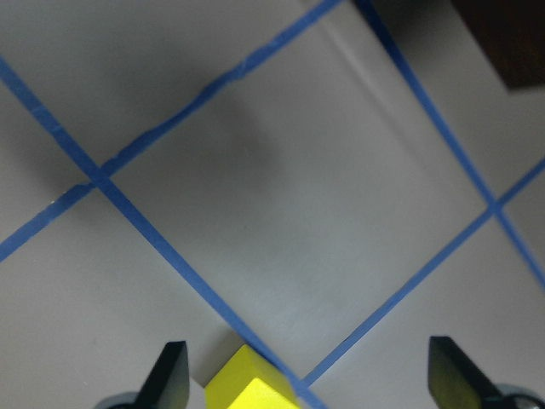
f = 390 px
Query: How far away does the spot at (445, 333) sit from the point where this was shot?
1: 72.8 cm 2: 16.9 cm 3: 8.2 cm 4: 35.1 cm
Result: 4
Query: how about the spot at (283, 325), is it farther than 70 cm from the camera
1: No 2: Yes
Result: 1
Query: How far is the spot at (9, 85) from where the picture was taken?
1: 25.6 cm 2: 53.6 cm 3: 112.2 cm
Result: 1
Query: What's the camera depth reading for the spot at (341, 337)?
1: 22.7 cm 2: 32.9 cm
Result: 2
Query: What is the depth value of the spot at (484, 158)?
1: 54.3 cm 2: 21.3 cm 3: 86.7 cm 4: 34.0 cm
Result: 4
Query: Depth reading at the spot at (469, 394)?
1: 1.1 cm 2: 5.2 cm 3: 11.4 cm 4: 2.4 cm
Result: 3
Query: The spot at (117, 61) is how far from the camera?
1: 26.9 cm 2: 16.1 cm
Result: 1
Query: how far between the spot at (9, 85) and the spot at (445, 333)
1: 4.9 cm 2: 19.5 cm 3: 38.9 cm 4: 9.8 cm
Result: 3
